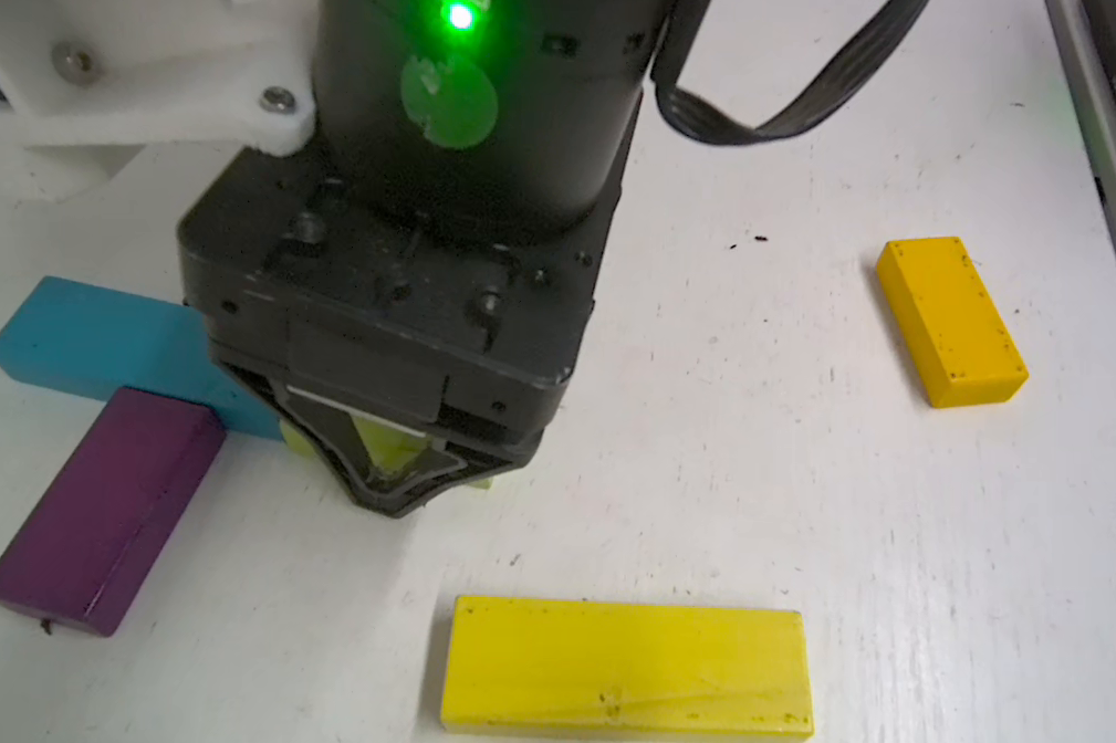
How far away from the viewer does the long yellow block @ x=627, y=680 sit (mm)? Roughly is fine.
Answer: 182mm.
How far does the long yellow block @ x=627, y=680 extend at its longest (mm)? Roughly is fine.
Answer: 90mm.
